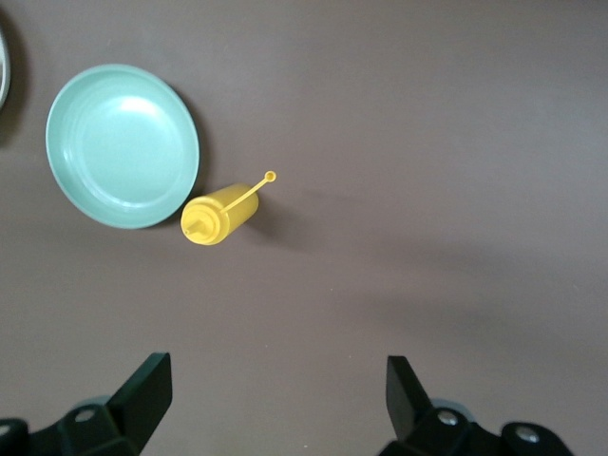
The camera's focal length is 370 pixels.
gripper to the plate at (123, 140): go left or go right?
left

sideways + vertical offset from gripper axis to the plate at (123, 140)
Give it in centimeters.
left 22; up 14

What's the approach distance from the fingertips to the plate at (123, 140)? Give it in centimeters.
33

